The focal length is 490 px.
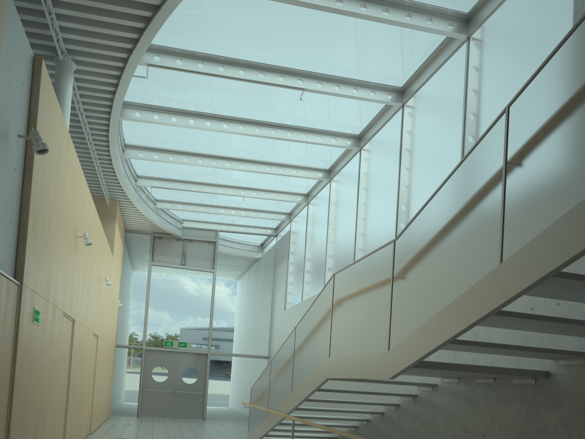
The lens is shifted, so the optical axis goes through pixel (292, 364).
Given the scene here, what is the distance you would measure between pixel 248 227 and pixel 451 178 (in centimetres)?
1292

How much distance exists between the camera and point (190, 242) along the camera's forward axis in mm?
15352

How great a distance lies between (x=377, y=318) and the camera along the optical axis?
14.9 feet

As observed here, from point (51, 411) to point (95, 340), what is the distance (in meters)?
4.28

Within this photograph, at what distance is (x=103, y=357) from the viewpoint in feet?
37.3

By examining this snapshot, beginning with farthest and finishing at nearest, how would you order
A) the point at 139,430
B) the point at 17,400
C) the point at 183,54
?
the point at 139,430, the point at 183,54, the point at 17,400

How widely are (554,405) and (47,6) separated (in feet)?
21.5

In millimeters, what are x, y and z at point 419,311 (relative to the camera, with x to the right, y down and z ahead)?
(1004, -419, 3833)

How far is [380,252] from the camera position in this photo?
4611mm

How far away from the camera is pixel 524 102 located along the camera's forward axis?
2.86m

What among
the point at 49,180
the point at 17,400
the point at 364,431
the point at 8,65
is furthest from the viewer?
the point at 364,431

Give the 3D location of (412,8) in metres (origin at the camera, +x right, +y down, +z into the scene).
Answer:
(1.48, -4.38, 5.98)

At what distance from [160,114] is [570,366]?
7.71 m

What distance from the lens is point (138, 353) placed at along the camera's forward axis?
14800 mm

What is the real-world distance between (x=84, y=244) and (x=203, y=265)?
26.6 feet

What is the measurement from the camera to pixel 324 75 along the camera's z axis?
7.40 meters

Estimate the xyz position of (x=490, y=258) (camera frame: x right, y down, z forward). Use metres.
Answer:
(1.24, -0.67, 3.05)

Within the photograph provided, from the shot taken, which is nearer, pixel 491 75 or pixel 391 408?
pixel 491 75

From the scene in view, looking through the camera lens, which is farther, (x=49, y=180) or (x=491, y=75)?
(x=491, y=75)

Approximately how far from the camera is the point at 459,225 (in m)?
3.40

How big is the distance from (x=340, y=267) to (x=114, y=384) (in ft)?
26.9

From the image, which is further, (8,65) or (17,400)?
(17,400)

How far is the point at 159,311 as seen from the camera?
15003 mm
